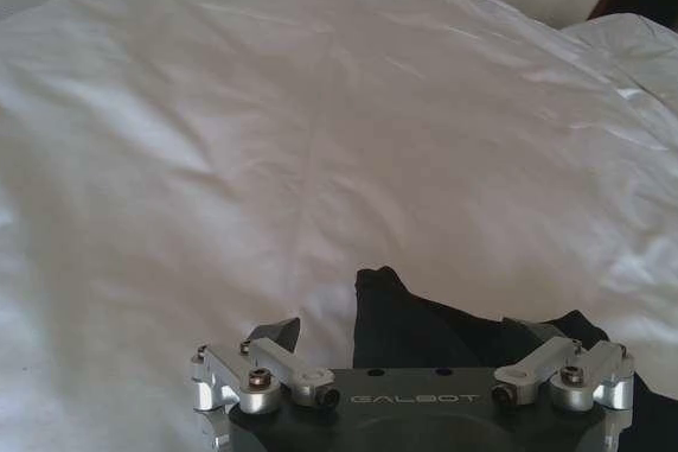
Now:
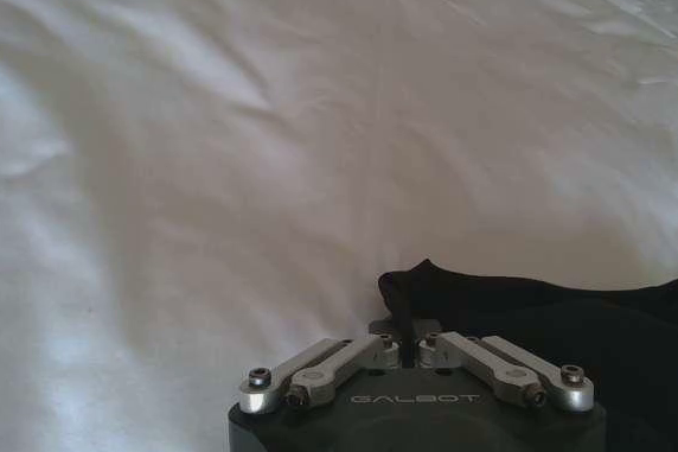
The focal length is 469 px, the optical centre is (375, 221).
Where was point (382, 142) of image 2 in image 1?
[314, 198]
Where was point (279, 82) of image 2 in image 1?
[220, 146]
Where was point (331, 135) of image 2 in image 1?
[266, 194]
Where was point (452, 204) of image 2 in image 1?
[378, 253]
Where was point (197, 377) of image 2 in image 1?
[124, 425]
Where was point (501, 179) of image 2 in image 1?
[429, 227]
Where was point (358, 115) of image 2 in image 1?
[293, 174]
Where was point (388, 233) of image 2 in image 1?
[315, 283]
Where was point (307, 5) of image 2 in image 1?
[252, 70]
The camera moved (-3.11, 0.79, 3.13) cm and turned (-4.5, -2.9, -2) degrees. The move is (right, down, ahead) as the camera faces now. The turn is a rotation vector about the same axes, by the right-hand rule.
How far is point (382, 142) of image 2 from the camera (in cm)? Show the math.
Same point in image 1: (314, 198)
Lens distortion: small
Without the rotation = (314, 198) rotated by (4.5, 2.9, 2) degrees = (339, 159)
Disparity in x = 339 - 382 = -43 px
Pixels from centre = 339 - 375 = -36 px
Depth = (focal length * move right - pixels from centre * move ahead) / disparity = (469 * (-3.11) - (-36) * 3.13) / (-43) = (-1458.59 - (-112.68)) / (-43) = -1345.91 / (-43) = 31.3 cm
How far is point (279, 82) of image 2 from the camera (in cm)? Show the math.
Same point in image 1: (220, 146)
Lens distortion: small
Without the rotation = (220, 146) rotated by (4.5, 2.9, 2) degrees = (247, 104)
Disparity in x = 247 - 279 = -32 px
Pixels from centre = 247 - 375 = -128 px
Depth = (focal length * move right - pixels from centre * move ahead) / disparity = (469 * (-3.11) - (-128) * 3.13) / (-32) = (-1458.59 - (-400.64)) / (-32) = -1057.95 / (-32) = 33.1 cm
